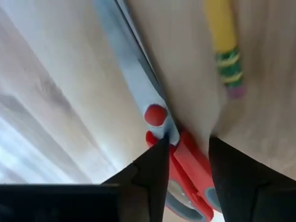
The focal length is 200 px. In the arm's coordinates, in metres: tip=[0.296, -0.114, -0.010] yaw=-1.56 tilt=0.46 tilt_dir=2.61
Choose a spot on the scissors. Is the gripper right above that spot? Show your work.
Scissors: pixel (159, 132)
Spot straight below the gripper: (191, 147)
Offset right in the image ≈ -0.018 m
Offset up in the image ≈ 0.008 m
Image right, in the arm's axes = (cos(yaw), sin(yaw)) = (cos(-1.56), sin(-1.56)) = (0.011, -1.000)
Image up, in the arm's axes = (-sin(yaw), cos(yaw)) = (1.000, 0.011)
Move = offset right × image right + offset up × image up = -0.018 × (0.011, -1.000) + 0.008 × (1.000, 0.011) = (0.008, 0.018) m
Goal = tip + move = (0.296, -0.114) + (0.008, 0.018) = (0.304, -0.096) m
Distance to move = √(0.008² + 0.018²) = 0.01970 m
Lined up (within 0.02 m)? 0.01970 < 0.02, so yes
